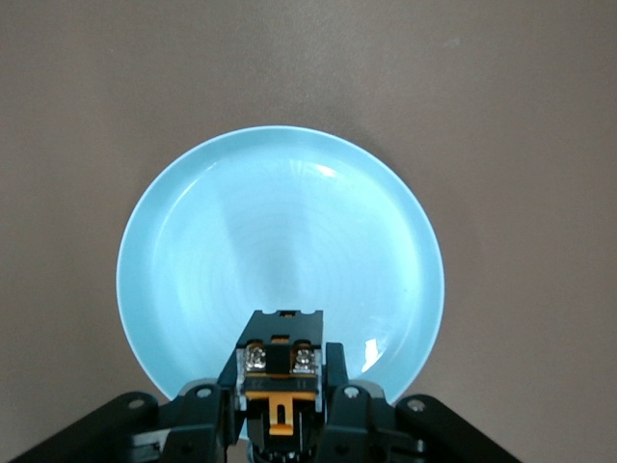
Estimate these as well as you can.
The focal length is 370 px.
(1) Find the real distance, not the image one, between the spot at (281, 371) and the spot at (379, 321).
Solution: 115mm
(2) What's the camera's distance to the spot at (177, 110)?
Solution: 217mm
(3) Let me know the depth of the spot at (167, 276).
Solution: 227mm
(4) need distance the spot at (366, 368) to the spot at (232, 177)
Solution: 140mm
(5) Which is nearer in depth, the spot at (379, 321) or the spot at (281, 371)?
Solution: The spot at (281, 371)
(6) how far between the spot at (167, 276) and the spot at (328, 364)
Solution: 130mm
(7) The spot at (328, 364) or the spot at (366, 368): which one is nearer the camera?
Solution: The spot at (328, 364)
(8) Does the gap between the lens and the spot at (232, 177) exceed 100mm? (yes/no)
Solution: Yes
